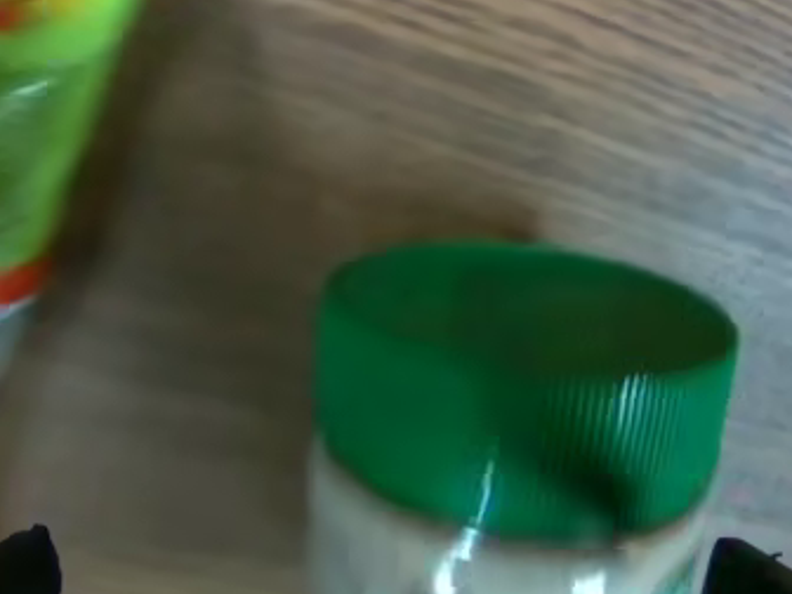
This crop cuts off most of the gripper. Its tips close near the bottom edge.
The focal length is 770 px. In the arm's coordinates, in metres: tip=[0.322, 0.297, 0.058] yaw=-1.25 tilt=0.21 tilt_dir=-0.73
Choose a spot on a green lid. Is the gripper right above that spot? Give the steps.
Green lid: at (505, 378)
Where the gripper would land: (363, 518)
Error right in the picture: about 0.018 m
Error up in the picture: about 0.022 m
Picture right, in the arm's axes = (cos(yaw), sin(yaw)) = (cos(-1.25), sin(-1.25)) = (0.315, -0.949)
Picture up, in the arm's axes = (-sin(yaw), cos(yaw)) = (0.949, 0.315)
Move = error right * picture right + error up * picture up = 0.018 * (0.315, -0.949) + 0.022 * (0.949, 0.315) = (0.027, -0.010) m
New position = tip + move = (0.322, 0.297) + (0.027, -0.010) = (0.349, 0.287) m
Distance to move = sqrt(0.027^2 + (-0.010)^2) = 0.029 m
Lined up (within 0.02 m)? 0.029 >= 0.02, so no
